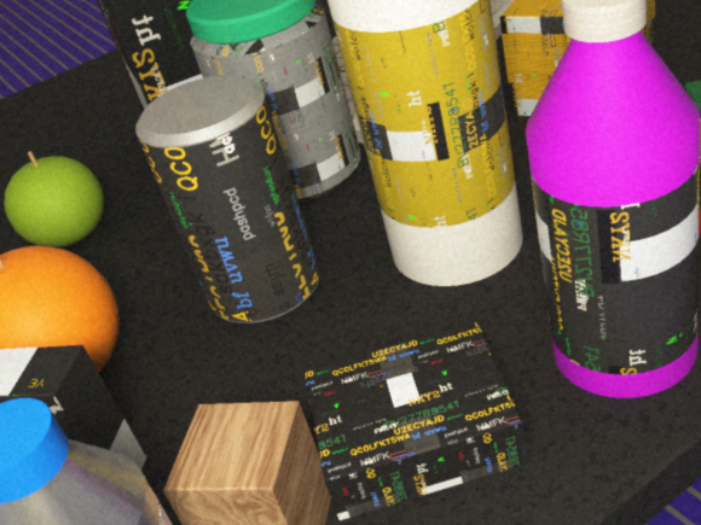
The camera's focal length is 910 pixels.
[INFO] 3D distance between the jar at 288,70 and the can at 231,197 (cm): 11.9
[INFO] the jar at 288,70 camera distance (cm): 54.1
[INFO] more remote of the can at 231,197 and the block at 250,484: can
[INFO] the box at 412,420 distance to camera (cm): 38.9
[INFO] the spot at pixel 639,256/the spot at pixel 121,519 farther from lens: spot at pixel 639,256
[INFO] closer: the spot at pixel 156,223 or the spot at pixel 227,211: spot at pixel 227,211
